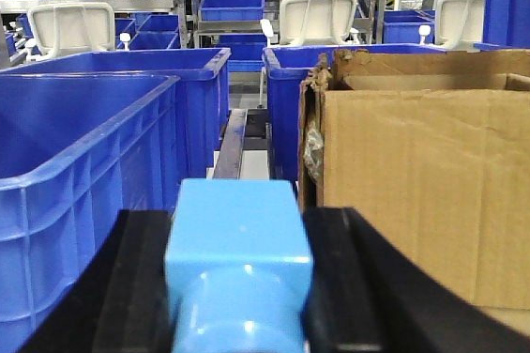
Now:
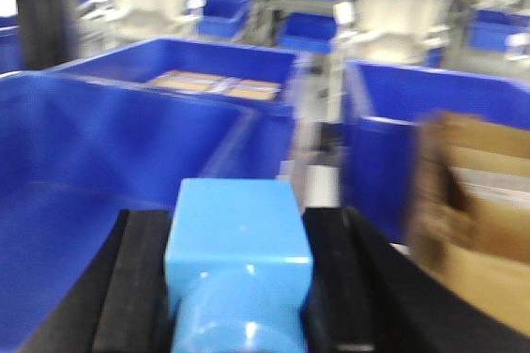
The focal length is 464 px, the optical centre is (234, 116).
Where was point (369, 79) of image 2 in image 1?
[286, 58]
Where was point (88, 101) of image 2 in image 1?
[19, 94]
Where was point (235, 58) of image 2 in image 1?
[163, 61]
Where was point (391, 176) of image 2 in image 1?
hidden
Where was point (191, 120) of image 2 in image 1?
[121, 95]
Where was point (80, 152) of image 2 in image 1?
[18, 147]
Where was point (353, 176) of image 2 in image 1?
[277, 128]
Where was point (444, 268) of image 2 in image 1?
[324, 114]
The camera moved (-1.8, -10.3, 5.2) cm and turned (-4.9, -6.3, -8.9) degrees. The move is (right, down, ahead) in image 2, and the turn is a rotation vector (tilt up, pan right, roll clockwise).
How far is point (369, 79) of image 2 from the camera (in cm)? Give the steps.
Same point in image 1: (286, 58)
Lens distortion: small
Corrected for the turn = (286, 58) rotated by (4.9, 6.3, 8.9) degrees = (351, 29)
Parallax in y = 29 − 79 = -50 px
Pixels from centre = 29 − 116 = -87 px
Depth = (focal length × move down − pixels from centre × move ahead) / parallax = (464 × (-10.3) − (-87) × 5.2) / (-50) = (-4779.2 − (-452.4)) / (-50) = -4326.8 / (-50) = 86.5 cm
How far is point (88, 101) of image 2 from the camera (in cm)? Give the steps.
Same point in image 1: (19, 94)
Lens distortion: small
Corrected for the turn = (19, 94) rotated by (4.9, 6.3, 8.9) degrees = (85, 28)
Parallax in y = 28 − 101 = -73 px
Pixels from centre = 28 − 116 = -88 px
Depth = (focal length × move down − pixels from centre × move ahead) / parallax = (464 × (-10.3) − (-88) × 5.2) / (-73) = (-4779.2 − (-457.6)) / (-73) = -4321.6 / (-73) = 59.2 cm
